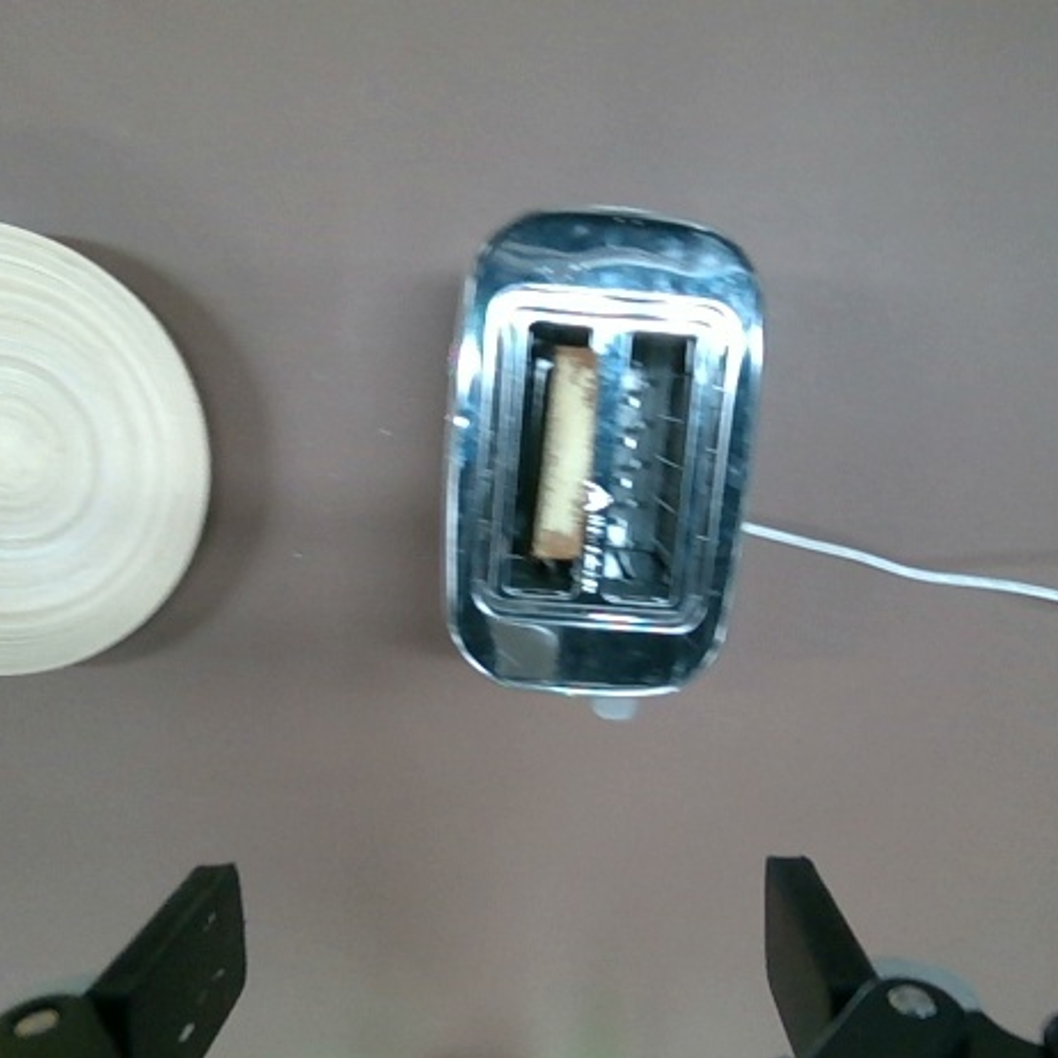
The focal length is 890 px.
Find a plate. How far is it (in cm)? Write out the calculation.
Pixel: (17, 433)
Opposite edges: (18, 230), (18, 672)
Size in pixels = 672 − 230 = 442 px
True size ≈ 29.3 cm
Distance from the camera = focal length × true size ÷ size in pixels = 890 × 29.3 ÷ 442 = 59.0 cm
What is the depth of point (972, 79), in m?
0.59
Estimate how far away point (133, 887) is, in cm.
68.4
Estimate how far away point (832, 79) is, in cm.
58.9
